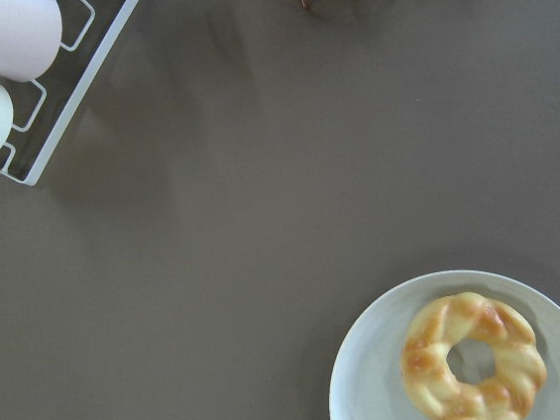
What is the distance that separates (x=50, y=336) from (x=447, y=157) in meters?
0.373

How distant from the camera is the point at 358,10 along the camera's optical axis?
0.413 meters

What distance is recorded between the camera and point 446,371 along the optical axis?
337 mm

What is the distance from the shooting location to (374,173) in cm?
39.0

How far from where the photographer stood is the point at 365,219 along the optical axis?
38.5 cm

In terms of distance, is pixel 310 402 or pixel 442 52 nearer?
pixel 310 402

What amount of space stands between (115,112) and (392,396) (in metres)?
0.341

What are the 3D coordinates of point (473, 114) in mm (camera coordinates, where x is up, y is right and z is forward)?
(80, 161, 388)

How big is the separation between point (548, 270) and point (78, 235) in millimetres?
396

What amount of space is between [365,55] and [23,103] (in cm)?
30.9

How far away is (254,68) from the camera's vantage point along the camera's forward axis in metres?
0.415

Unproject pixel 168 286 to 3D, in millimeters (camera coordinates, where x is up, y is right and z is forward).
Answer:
(-66, -96, 394)

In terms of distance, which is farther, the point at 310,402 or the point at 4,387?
the point at 4,387

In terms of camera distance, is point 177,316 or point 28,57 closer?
point 28,57

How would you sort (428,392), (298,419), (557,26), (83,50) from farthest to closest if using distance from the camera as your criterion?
(83,50) → (557,26) → (298,419) → (428,392)

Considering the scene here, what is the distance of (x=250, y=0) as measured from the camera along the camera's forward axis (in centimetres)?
42.5

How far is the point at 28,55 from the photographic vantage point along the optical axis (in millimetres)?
333

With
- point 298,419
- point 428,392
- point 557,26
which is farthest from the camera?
point 557,26

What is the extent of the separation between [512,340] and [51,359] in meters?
0.376

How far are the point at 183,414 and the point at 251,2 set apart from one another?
1.199 ft

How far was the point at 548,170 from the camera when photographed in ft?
1.232

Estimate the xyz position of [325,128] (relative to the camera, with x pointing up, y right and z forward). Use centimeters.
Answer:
(7.0, 3.9, 40.0)

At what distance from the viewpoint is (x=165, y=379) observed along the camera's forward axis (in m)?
0.383
